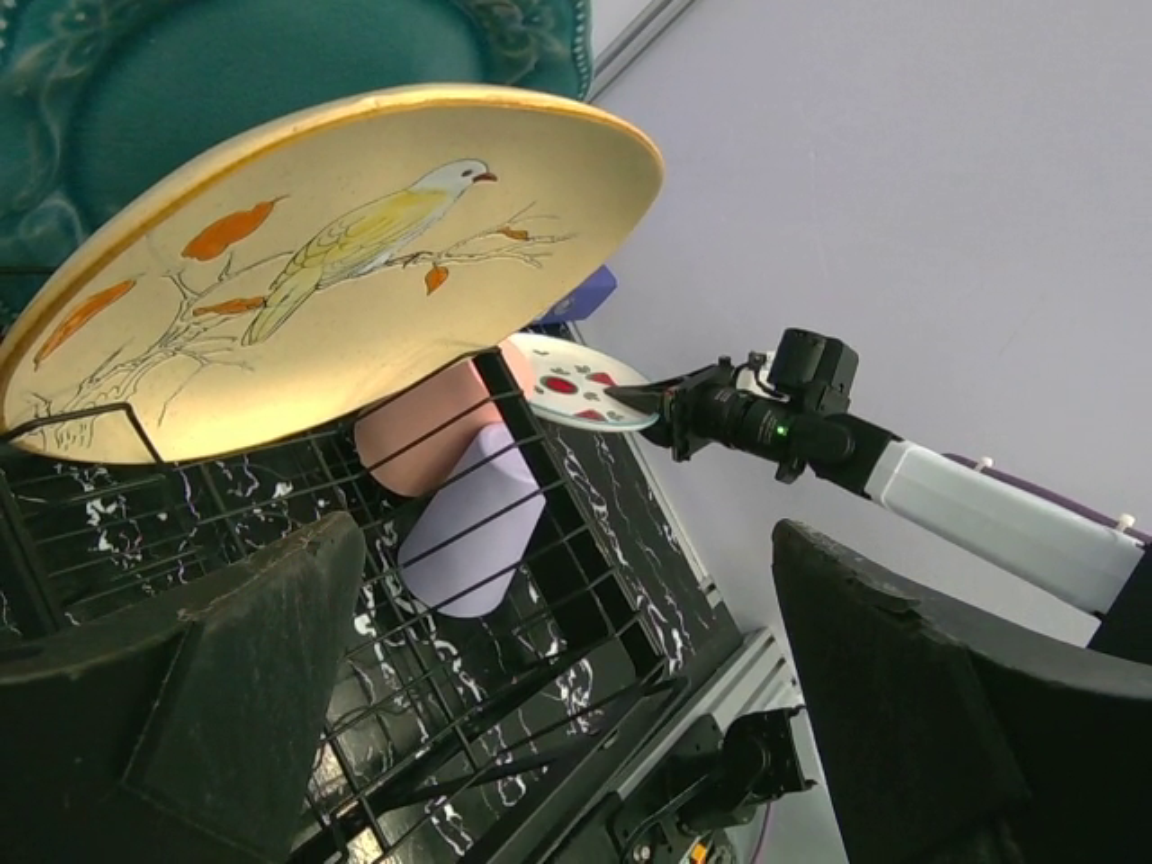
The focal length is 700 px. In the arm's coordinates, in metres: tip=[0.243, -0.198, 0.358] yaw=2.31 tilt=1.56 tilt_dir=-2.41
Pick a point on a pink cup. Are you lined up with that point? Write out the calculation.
Pink cup: pixel (402, 422)
Spot straight below the gripper: (78, 798)
Offset right in the picture ≈ 0.086 m
Offset up in the picture ≈ 0.250 m
Picture right, in the arm's axes = (cos(yaw), sin(yaw)) = (cos(2.31), sin(2.31)) = (-0.674, 0.739)
Picture up, in the arm's axes = (-sin(yaw), cos(yaw)) = (-0.739, -0.674)
Move = offset right × picture right + offset up × picture up = 0.086 × (-0.674, 0.739) + 0.250 × (-0.739, -0.674) = (-0.243, -0.105) m
Target = tip + move = (0.243, -0.198) + (-0.243, -0.105) = (0.000, -0.303) m
Distance to move = √((-0.243)² + (-0.105)²) = 0.265 m
Lined up (within 0.02 m)? 0.265 ≥ 0.02, so no
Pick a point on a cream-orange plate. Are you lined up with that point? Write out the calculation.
Cream-orange plate: pixel (369, 238)
Spot straight below the gripper: (78, 798)
Offset right in the picture ≈ -0.047 m (measured in the arm's xy plane; from this camera angle, the point appears right of the landing spot)
Offset up in the picture ≈ 0.098 m
Picture right, in the arm's axes = (cos(yaw), sin(yaw)) = (cos(2.31), sin(2.31)) = (-0.674, 0.739)
Picture up, in the arm's axes = (-sin(yaw), cos(yaw)) = (-0.739, -0.674)
Move = offset right × picture right + offset up × picture up = -0.047 × (-0.674, 0.739) + 0.098 × (-0.739, -0.674) = (-0.041, -0.101) m
Target = tip + move = (0.243, -0.198) + (-0.041, -0.101) = (0.202, -0.299) m
Distance to move = √((-0.041)² + (-0.101)²) = 0.109 m
Lined up (within 0.02 m)? 0.109 ≥ 0.02, so no
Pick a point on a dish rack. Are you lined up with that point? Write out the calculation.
Dish rack: pixel (470, 729)
Spot straight below the gripper: (78, 798)
Offset right in the picture ≈ 0.228 m
Offset up in the picture ≈ 0.084 m
Picture right, in the arm's axes = (cos(yaw), sin(yaw)) = (cos(2.31), sin(2.31)) = (-0.674, 0.739)
Picture up, in the arm's axes = (-sin(yaw), cos(yaw)) = (-0.739, -0.674)
Move = offset right × picture right + offset up × picture up = 0.228 × (-0.674, 0.739) + 0.084 × (-0.739, -0.674) = (-0.216, 0.112) m
Target = tip + move = (0.243, -0.198) + (-0.216, 0.112) = (0.027, -0.086) m
Distance to move = √((-0.216)² + 0.112²) = 0.243 m
Lined up (within 0.02 m)? 0.243 ≥ 0.02, so no
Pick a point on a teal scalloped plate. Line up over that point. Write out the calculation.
Teal scalloped plate: pixel (117, 89)
Spot straight below the gripper: (78, 798)
Offset right in the picture ≈ -0.116 m (measured in the arm's xy plane; from this camera angle, the point appears right of the landing spot)
Offset up in the picture ≈ 0.095 m
Picture right, in the arm's axes = (cos(yaw), sin(yaw)) = (cos(2.31), sin(2.31)) = (-0.674, 0.739)
Picture up, in the arm's axes = (-sin(yaw), cos(yaw)) = (-0.739, -0.674)
Move = offset right × picture right + offset up × picture up = -0.116 × (-0.674, 0.739) + 0.095 × (-0.739, -0.674) = (0.008, -0.150) m
Target = tip + move = (0.243, -0.198) + (0.008, -0.150) = (0.251, -0.348) m
Distance to move = √(0.008² + (-0.150)²) = 0.150 m
Already lined up (within 0.02 m)? 0.150 ≥ 0.02, so no
